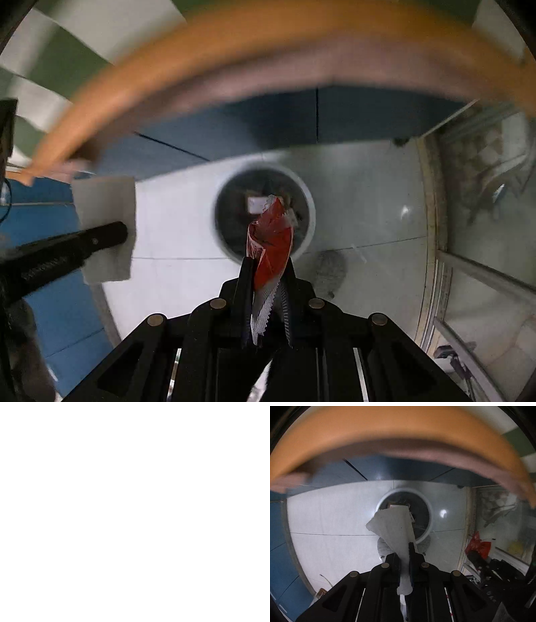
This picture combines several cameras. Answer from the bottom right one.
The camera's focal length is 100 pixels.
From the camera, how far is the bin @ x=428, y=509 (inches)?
It's roughly 18.2 inches from the lens.
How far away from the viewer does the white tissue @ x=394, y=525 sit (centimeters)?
Its depth is about 11.8 centimeters.
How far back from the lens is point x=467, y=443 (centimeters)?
7.7 centimeters or so.
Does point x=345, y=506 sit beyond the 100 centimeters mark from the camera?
no
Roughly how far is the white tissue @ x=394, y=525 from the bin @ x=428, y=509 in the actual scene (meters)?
Somewhere around 0.369 meters.
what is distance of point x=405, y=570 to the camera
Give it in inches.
Estimated at 4.1 inches.
